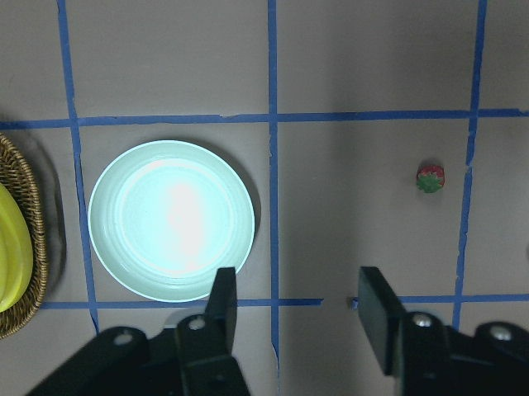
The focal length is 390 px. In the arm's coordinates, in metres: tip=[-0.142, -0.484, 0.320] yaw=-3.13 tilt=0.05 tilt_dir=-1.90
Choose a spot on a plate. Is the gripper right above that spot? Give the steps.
Plate: at (171, 219)
Going straight down, the gripper lands at: (282, 187)
Gap right in the picture ~ -0.136 m
Gap up in the picture ~ -0.036 m
Picture right, in the arm's axes = (cos(yaw), sin(yaw)) = (cos(-3.13), sin(-3.13)) = (-1.000, -0.012)
Picture up, in the arm's axes = (-sin(yaw), cos(yaw)) = (0.012, -1.000)
Move = gap right * picture right + gap up * picture up = -0.136 * (-1.000, -0.012) + (-0.036) * (0.012, -1.000) = (0.136, 0.038) m
Target = tip + move = (-0.142, -0.484) + (0.136, 0.038) = (-0.006, -0.446) m
Distance to move = sqrt(0.136**2 + 0.038**2) = 0.141 m
Lined up (within 0.02 m)? 0.141 >= 0.02, so no
